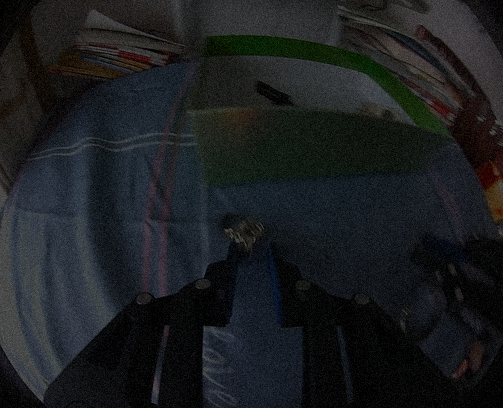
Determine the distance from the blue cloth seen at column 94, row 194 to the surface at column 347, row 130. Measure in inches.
approx. 8.5 in

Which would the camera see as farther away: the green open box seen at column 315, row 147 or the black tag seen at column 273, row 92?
the black tag

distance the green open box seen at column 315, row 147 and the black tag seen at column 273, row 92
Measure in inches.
approx. 4.2 in

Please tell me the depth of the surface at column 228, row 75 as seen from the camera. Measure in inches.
approx. 9.5 in

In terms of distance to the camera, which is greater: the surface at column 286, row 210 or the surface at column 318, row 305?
the surface at column 286, row 210

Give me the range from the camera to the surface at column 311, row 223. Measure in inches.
approx. 5.6 in

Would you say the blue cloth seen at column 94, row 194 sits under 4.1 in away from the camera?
no

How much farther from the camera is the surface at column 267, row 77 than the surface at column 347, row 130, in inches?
approx. 5.5 in

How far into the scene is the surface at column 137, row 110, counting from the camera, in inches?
approx. 8.0 in

